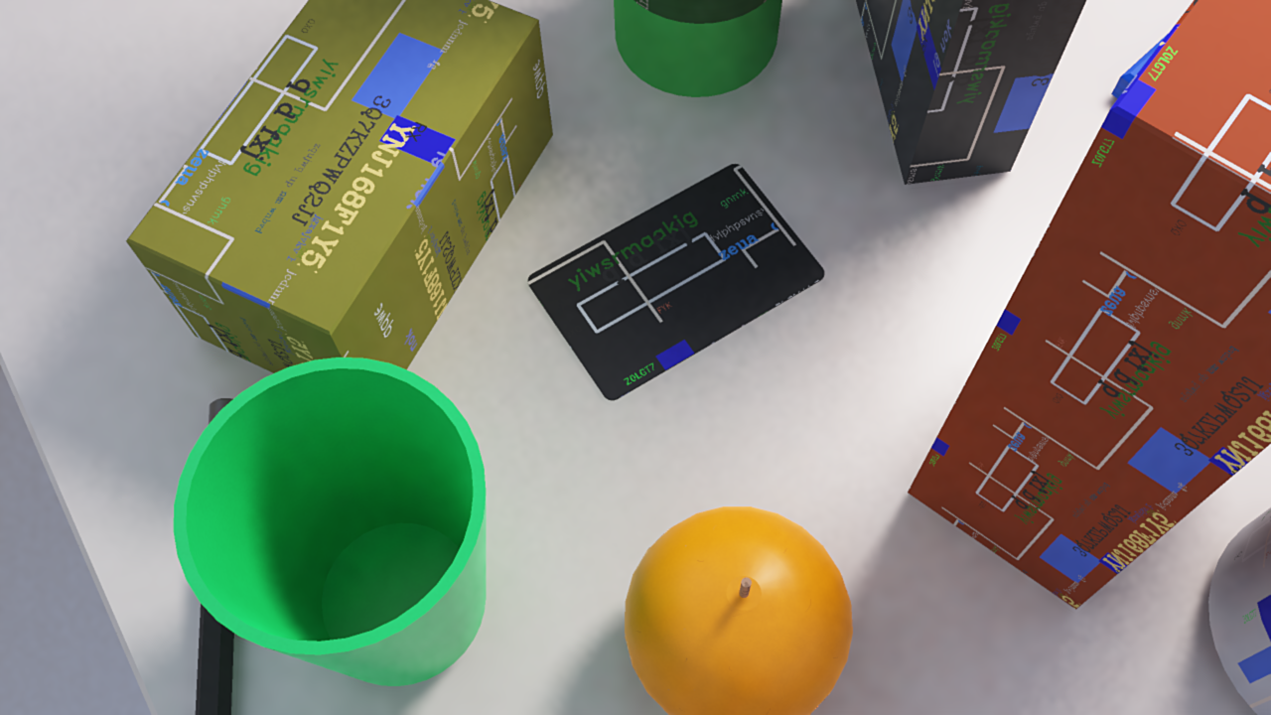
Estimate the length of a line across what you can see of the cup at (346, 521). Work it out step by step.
Physical size ≈ 7.3 cm
Edge pixels: (174, 521), (486, 521)
Size in pixels = 486 − 174 = 312 px
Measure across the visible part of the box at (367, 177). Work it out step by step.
Physical size ≈ 9.0 cm
Edge pixels: (236, 96), (481, 249)
Size in pixels = √((481 − 236)² + (249 − 96)²) = 289 px
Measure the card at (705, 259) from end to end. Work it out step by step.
Physical size ≈ 8.6 cm
Edge pixels: (566, 341), (781, 215)
Size in pixels = √((781 − 566)² + (341 − 215)²) = 249 px
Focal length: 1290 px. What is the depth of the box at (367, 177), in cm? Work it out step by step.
Distance = focal length × physical size / size in pixels = 1290 × 9.0 / 289 = 40.2 cm
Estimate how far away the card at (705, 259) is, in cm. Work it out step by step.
Distance = focal length × physical size / size in pixels = 1290 × 8.6 / 249 = 44.6 cm
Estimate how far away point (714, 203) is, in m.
0.443
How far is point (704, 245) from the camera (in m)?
0.436
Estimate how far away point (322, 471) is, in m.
0.354
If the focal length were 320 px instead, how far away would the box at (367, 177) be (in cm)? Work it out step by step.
Distance = focal length × physical size / size in pixels = 320 × 9.0 / 289 = 10.0 cm
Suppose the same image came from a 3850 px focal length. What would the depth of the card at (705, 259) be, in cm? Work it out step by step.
Distance = focal length × physical size / size in pixels = 3850 × 8.6 / 249 = 133.0 cm
